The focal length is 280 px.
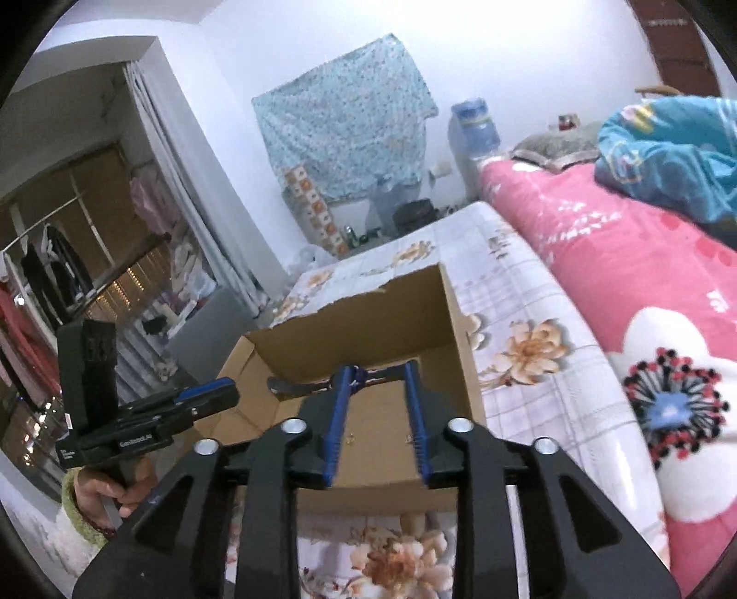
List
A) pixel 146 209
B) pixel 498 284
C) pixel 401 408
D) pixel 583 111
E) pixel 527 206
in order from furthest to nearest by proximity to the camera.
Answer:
1. pixel 146 209
2. pixel 583 111
3. pixel 527 206
4. pixel 498 284
5. pixel 401 408

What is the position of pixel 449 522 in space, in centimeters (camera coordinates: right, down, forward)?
(5.5, 16.9, 16.6)

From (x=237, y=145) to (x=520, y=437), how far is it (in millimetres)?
2063

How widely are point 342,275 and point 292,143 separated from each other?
1.606 m

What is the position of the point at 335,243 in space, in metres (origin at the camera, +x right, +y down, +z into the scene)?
(-0.301, -0.425, 1.980)

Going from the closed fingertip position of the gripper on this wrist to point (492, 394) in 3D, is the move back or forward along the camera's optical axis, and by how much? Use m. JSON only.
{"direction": "forward", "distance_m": 0.111}

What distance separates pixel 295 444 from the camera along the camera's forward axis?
78 mm

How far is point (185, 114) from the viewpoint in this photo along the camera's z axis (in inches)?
45.97

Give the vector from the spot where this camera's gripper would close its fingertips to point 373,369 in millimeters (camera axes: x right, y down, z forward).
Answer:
(-7, 44, 212)

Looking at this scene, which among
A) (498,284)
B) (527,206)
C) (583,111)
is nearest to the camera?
(498,284)

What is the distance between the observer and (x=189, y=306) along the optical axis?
1.345 m

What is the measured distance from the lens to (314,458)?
0.243ft

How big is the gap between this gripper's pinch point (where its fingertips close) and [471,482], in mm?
76

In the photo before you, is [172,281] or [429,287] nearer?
[429,287]

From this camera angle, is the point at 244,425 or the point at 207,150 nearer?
the point at 244,425

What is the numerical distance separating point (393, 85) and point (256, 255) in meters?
1.438

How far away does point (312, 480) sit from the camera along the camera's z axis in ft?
0.224

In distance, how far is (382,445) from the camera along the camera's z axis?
0.837 feet

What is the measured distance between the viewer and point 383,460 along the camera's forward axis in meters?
0.241

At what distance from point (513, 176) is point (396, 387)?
0.550 metres

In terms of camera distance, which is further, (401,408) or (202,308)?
(202,308)

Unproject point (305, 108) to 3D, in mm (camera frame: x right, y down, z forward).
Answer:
(-499, -1336, 1568)

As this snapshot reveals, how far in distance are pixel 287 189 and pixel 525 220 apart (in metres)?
1.855

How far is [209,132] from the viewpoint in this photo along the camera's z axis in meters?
1.301

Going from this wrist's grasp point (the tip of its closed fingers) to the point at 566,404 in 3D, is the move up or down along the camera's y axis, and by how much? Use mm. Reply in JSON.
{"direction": "down", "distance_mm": 46}

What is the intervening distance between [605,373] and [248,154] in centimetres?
209.7

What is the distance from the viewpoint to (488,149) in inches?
56.86
